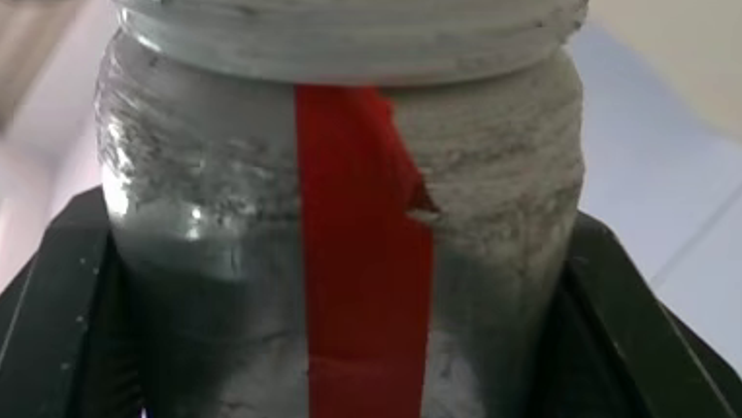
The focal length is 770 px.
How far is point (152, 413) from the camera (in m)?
0.080
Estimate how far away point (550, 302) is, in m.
0.070
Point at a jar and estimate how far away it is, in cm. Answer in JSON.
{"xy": [342, 88], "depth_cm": 5.8}
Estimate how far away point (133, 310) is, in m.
0.075
